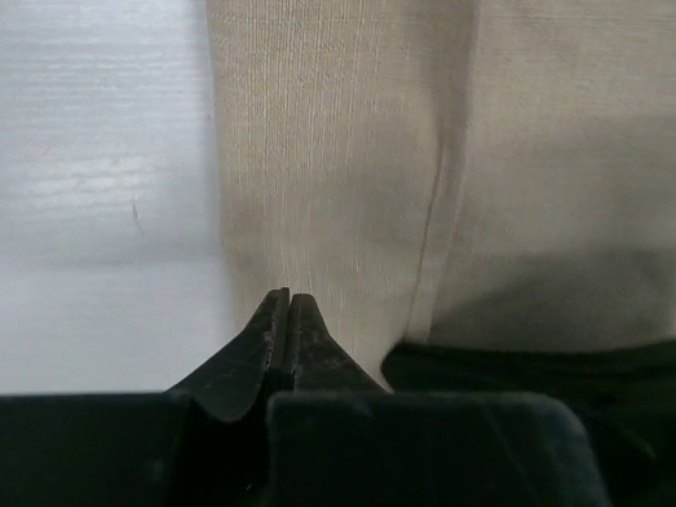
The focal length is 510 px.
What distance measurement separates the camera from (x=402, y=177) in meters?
0.169

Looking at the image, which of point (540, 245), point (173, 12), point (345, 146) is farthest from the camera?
point (540, 245)

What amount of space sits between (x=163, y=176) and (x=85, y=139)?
1.01 inches

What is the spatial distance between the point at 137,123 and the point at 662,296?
0.210m

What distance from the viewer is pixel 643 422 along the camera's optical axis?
0.465 feet

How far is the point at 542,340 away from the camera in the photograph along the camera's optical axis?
0.211 m

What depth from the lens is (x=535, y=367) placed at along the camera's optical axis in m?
0.172

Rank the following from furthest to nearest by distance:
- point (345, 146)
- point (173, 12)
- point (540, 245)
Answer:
point (540, 245) → point (345, 146) → point (173, 12)

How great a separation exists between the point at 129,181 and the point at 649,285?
20.1cm

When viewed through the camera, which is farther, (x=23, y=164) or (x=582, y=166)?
(x=582, y=166)

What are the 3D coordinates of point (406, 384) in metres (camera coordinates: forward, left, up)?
(0.195, -0.026, -0.050)

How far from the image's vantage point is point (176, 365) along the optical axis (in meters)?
0.195

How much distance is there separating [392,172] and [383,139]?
0.47 inches

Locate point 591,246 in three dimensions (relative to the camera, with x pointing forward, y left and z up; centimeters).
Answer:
(19.4, -9.5, 0.3)

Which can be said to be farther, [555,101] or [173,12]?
[555,101]

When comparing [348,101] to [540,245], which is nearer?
[348,101]

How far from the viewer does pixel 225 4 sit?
14.0 centimetres

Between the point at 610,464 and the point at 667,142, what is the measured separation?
110 mm

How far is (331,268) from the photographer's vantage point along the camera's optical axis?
0.590 feet

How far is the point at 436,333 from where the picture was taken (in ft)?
0.663

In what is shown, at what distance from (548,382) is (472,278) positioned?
0.153ft

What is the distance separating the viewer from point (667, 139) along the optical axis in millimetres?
178

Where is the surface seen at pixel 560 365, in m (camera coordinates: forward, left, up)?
(0.170, -0.073, -0.037)
